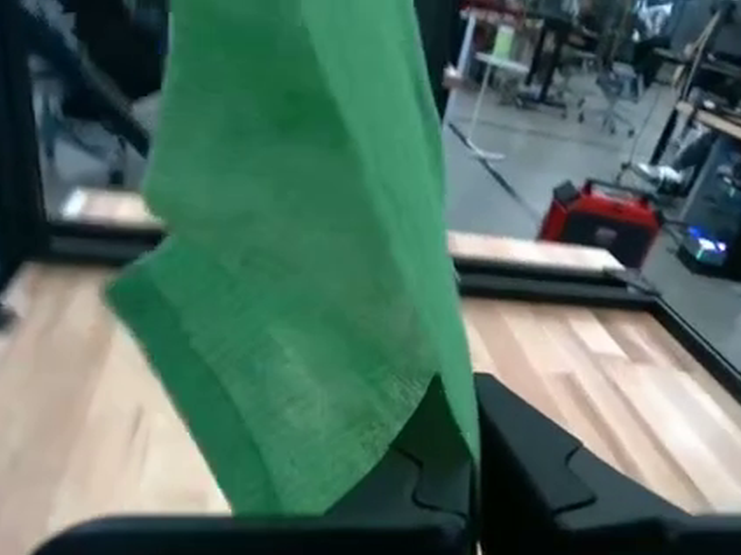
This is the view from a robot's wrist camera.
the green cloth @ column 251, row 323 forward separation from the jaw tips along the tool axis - 1.5cm.
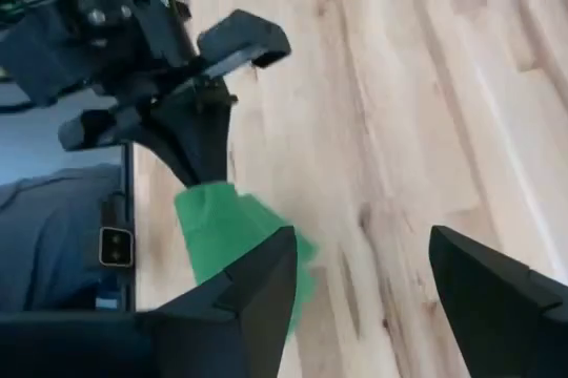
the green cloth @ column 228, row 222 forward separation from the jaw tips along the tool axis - 11.6cm.
